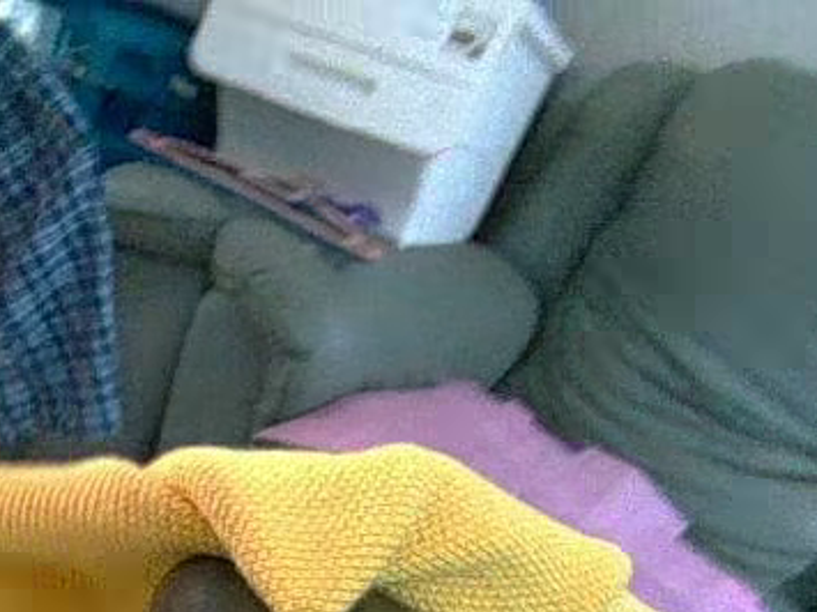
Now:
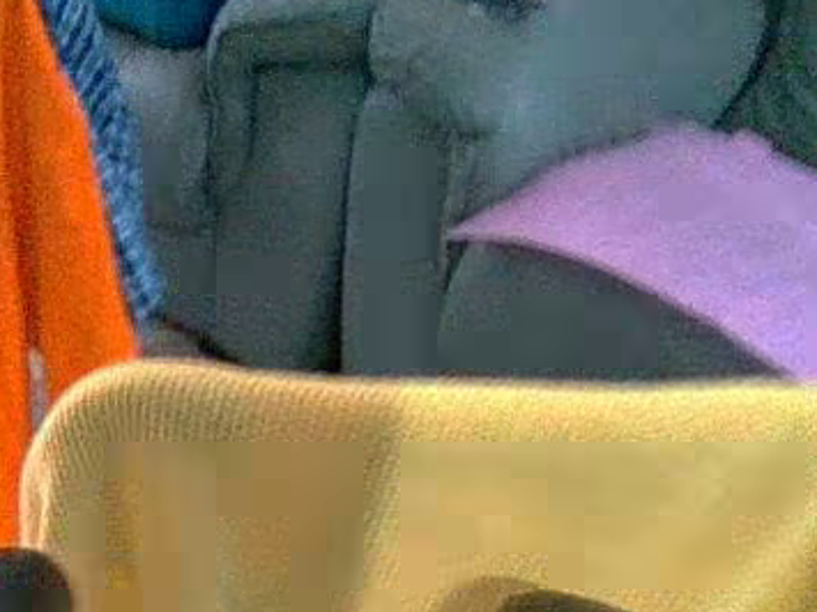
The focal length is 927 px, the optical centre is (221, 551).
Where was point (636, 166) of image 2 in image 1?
[425, 410]
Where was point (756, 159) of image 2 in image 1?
[520, 426]
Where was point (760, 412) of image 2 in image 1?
moved
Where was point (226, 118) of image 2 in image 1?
hidden
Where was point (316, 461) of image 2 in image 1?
moved
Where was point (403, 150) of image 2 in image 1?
[230, 350]
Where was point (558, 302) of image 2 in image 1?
hidden
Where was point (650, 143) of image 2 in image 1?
[439, 393]
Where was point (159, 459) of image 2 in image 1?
moved
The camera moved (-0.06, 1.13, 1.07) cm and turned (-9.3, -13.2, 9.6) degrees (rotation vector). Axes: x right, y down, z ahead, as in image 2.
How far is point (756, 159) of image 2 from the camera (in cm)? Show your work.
Same point in image 1: (520, 426)
Lens distortion: small
Corrected for the turn = (520, 426) rotated by (9.3, 13.2, -9.6) degrees = (755, 168)
Disparity in y = 168 - 159 = 9 px, too small to triangulate
Estimated depth ≈ 103.4 cm
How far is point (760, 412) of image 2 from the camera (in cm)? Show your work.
Same point in image 1: it moved, so can't triangulate
Estimated depth ≈ 10.7 cm
